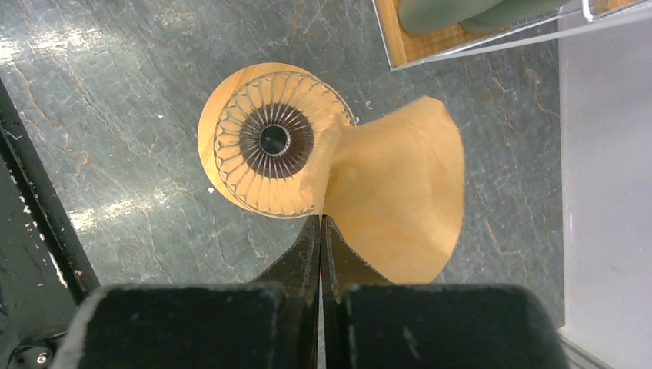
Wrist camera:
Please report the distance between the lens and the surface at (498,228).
546 millimetres
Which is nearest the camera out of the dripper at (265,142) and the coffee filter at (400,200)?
The coffee filter
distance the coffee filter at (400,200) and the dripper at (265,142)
140 millimetres
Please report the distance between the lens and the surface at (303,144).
272 millimetres
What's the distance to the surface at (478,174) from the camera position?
511 millimetres
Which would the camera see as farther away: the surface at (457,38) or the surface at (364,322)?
The surface at (457,38)
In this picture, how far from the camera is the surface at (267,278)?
81 millimetres
